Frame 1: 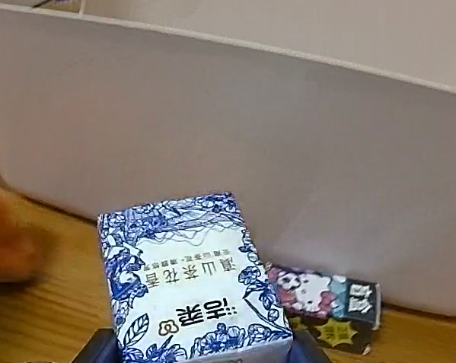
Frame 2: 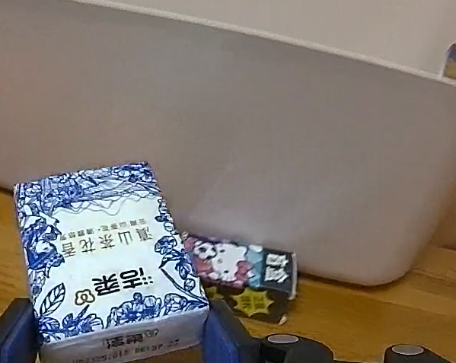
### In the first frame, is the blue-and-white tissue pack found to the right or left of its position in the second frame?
right

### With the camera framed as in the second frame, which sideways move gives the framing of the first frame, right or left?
left

